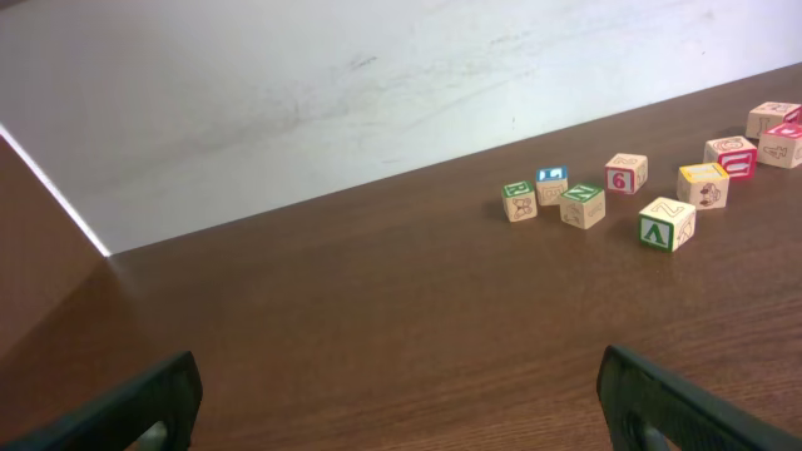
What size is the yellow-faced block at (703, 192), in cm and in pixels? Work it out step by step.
Actual size ≈ 4.2 cm
Edge pixels: (703, 163), (703, 209)
Size in the image = 209 − 163 = 46 px
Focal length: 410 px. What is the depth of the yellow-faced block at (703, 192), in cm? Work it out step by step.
Depth = focal length × actual size ÷ size in the image = 410 × 4.2 ÷ 46 = 37.4 cm
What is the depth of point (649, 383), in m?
0.077
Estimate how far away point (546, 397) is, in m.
0.259
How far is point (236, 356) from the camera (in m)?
0.377
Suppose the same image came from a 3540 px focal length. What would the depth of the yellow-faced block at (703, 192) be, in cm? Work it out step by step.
Depth = focal length × actual size ÷ size in the image = 3540 × 4.2 ÷ 46 = 323.2 cm
